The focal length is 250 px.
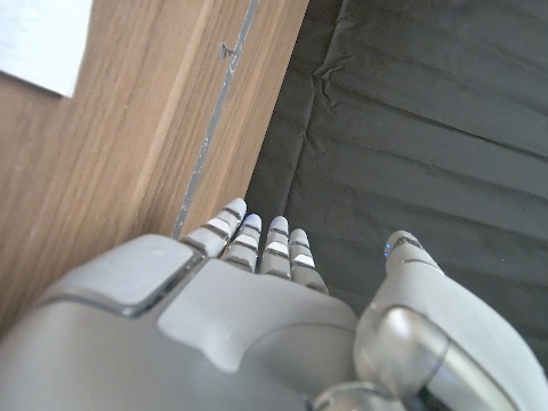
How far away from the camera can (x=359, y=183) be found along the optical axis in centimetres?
53.1

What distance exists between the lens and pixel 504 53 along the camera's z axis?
1.698 feet

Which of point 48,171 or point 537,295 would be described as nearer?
point 48,171

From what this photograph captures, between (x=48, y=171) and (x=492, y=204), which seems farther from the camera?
(x=492, y=204)

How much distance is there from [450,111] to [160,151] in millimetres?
590

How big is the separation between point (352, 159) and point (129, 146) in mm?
452

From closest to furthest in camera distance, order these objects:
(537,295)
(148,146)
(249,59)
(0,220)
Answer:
(0,220)
(148,146)
(249,59)
(537,295)

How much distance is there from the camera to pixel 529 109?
508 mm

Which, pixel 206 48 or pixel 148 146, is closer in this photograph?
pixel 148 146

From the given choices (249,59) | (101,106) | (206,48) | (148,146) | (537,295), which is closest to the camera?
(101,106)

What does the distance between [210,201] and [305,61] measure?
1.250 ft

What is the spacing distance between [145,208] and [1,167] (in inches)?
3.87

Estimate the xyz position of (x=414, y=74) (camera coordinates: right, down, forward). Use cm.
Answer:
(30.9, -26.3, 53.2)

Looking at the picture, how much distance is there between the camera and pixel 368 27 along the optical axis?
544 millimetres

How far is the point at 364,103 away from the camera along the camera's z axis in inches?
21.14

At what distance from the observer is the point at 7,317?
0.414 feet

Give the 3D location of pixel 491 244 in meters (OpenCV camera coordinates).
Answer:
(0.476, 0.079, 0.503)

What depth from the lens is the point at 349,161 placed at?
1.752 ft

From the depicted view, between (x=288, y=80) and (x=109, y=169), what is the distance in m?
0.47

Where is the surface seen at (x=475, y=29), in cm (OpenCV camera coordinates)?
(44.4, -35.8, 52.5)

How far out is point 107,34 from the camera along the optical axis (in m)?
0.13

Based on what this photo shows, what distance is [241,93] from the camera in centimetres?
32.7

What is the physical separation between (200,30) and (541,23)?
0.76 m
